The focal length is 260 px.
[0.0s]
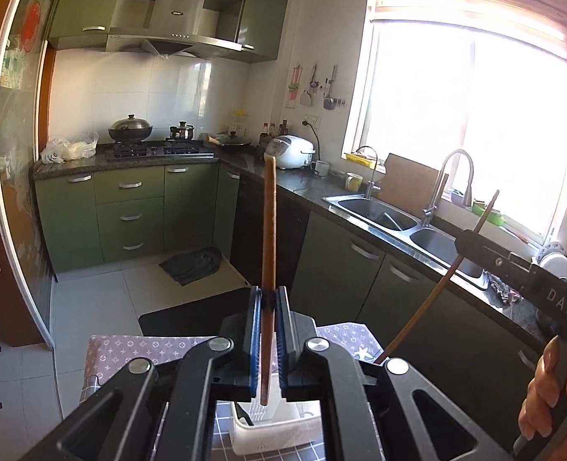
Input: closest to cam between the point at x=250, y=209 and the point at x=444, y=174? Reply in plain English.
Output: the point at x=444, y=174
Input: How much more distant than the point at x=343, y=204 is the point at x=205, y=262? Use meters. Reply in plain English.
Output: Estimated 0.65 m.
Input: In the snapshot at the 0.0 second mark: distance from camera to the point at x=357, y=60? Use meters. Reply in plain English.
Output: I'd estimate 1.37 m.
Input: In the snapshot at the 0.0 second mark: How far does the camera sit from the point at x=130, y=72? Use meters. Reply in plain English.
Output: Looks like 1.40 m.
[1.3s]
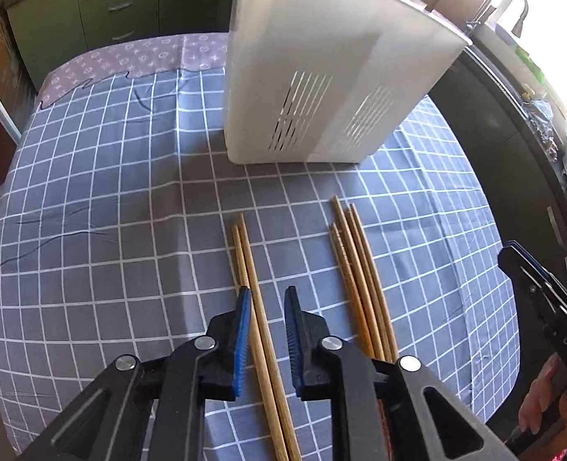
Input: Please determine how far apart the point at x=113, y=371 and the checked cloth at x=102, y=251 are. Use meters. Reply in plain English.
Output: Approximately 0.12 m.
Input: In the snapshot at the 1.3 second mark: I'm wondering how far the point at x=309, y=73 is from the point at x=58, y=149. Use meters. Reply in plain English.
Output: About 0.23 m.
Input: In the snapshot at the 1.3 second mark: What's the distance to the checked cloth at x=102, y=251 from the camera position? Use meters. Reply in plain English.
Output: 0.15 m.
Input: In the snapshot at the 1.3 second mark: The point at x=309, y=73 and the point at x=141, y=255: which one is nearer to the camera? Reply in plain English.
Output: The point at x=309, y=73, it seems.
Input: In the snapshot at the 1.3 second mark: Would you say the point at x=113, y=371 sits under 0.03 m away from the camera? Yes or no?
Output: No
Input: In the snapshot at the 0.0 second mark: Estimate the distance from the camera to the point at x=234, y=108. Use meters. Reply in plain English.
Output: The depth is 2.12 m.
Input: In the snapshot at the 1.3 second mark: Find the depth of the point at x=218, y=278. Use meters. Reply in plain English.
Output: Roughly 0.17 m from the viewpoint.
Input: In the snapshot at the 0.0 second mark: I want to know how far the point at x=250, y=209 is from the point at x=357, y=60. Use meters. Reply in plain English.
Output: Around 1.21 m, point to point.
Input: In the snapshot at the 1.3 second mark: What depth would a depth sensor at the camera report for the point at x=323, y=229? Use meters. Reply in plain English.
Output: I'd say 0.20 m.
